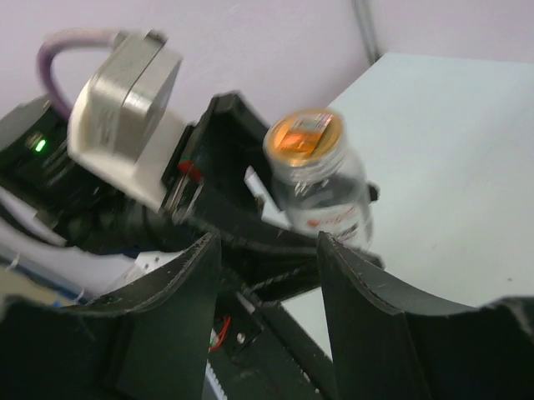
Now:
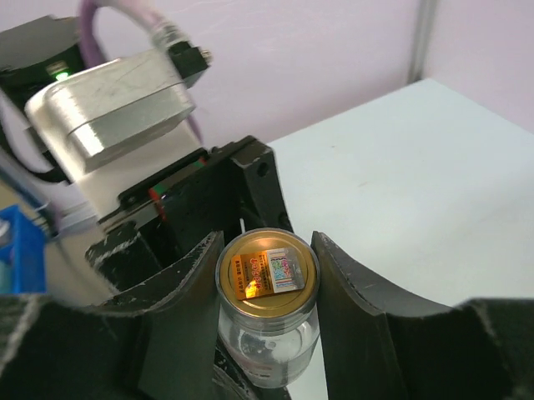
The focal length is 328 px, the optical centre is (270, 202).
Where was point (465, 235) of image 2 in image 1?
[474, 176]
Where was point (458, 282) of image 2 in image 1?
[484, 221]
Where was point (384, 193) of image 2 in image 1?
[382, 168]
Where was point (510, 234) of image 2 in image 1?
[517, 158]
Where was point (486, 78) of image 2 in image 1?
[438, 31]
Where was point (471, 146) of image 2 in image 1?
[449, 95]
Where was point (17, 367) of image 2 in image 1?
on the gripper
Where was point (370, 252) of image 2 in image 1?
[388, 226]
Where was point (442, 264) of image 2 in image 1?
[462, 211]
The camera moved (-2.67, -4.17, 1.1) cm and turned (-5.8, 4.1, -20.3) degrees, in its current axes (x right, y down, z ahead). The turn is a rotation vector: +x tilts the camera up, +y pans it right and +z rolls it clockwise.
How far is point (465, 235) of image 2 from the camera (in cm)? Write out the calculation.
Match in image 1: (474, 176)
Lens distortion: small
Without the rotation = (474, 176) rotated by (5.8, -4.1, 20.3) degrees = (446, 211)
Disparity in y = 211 - 235 = -24 px
Pixels from centre = 211 - 202 = 9 px
Depth = (focal length · move down - pixels from centre · move ahead) / disparity = (328 · (-4.17) - 9 · 1.1) / (-24) = (-1367.76 - 9.9) / (-24) = -1377.66 / (-24) = 57.4 cm
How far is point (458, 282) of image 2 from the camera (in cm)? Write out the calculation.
Match in image 1: (484, 221)
Lens distortion: small
Without the rotation = (484, 221) rotated by (5.8, -4.1, 20.3) degrees = (437, 254)
Disparity in y = 254 - 282 = -28 px
Pixels from centre = 254 - 202 = 52 px
Depth = (focal length · move down - pixels from centre · move ahead) / disparity = (328 · (-4.17) - 52 · 1.1) / (-28) = (-1367.76 - 57.2) / (-28) = -1424.96 / (-28) = 50.9 cm
